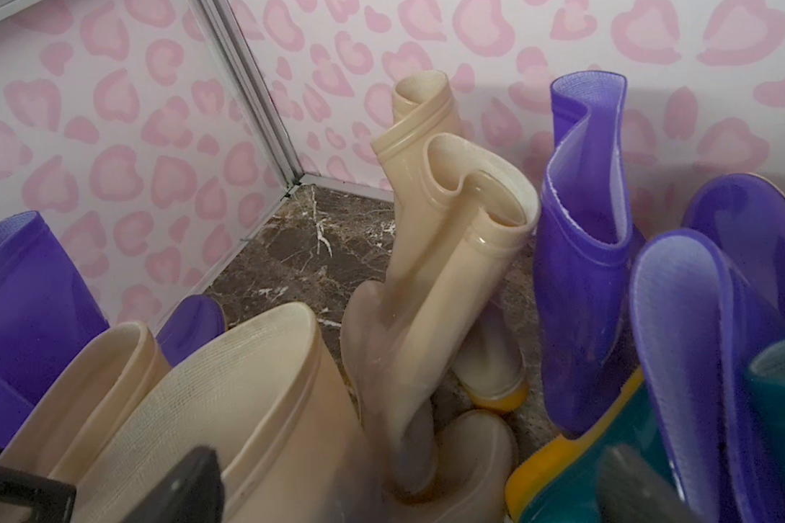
If a flashlight at the purple rain boot at (590,240) were aimed straight at the wide-mouthed beige boot at (436,228), which way across the photo would its beam point, left or right? Return JSON. Answer: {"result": "left"}
To pass between the purple rain boot at (590,240) and the wide-mouthed beige boot at (436,228) without going around either, which side of the wide-mouthed beige boot at (436,228) should the fingers skim past, left or right? Return JSON. Answer: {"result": "right"}
